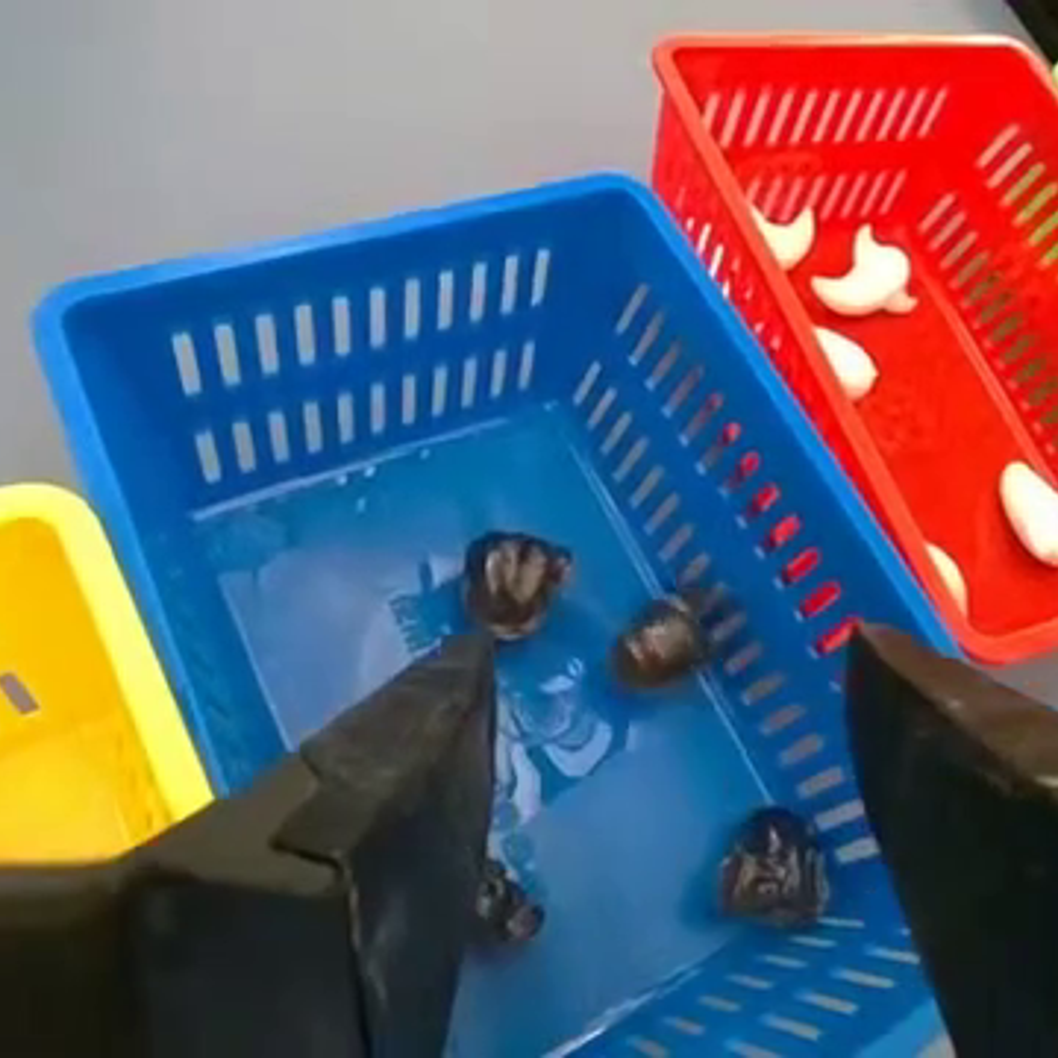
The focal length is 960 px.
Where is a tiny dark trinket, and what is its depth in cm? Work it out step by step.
Pixel: (774, 886)
Opposite edges: (774, 809), (774, 924)
Span in pixels = 924 - 809 = 115 px
True span ≈ 2.0 cm
Depth = focal length * true span / span in pixels = 960 * 2.0 / 115 = 16.7 cm
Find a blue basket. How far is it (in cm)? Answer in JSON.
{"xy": [357, 395], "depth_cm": 19.1}
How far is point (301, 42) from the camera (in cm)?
26.6
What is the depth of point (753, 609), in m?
0.187
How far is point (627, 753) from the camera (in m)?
0.189
